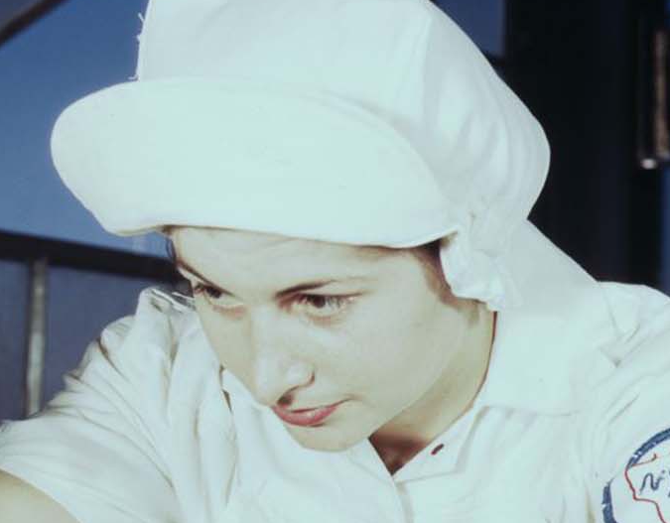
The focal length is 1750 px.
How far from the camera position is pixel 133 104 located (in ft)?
3.55

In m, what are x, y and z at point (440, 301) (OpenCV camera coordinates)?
(0.07, 0.03, 1.17)

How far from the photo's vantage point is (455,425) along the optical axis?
127 centimetres

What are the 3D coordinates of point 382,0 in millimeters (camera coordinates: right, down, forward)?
(29, -163, 1109)

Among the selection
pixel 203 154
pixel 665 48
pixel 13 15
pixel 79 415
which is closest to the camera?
pixel 203 154

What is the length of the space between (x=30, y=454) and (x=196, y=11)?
389 mm

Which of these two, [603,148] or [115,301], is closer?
[115,301]

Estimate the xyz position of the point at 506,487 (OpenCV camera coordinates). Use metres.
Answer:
(0.12, 0.16, 1.25)

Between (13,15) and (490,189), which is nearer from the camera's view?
(490,189)

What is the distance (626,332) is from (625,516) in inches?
8.8

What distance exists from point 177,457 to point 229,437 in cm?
5

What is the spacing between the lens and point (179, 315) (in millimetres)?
1458

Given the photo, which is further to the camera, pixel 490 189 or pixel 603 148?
pixel 603 148

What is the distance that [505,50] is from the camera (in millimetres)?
4514

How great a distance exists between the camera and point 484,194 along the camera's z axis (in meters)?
1.14

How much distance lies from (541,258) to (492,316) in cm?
5

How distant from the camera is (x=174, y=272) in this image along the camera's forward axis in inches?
124

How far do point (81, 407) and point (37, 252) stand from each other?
1.45m

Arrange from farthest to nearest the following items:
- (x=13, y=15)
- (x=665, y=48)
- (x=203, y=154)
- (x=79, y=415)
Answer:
(x=665, y=48)
(x=13, y=15)
(x=79, y=415)
(x=203, y=154)

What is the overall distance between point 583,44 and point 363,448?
11.2 feet

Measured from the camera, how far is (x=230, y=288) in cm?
111

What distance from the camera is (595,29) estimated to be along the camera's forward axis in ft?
15.0

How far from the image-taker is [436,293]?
1.16 m
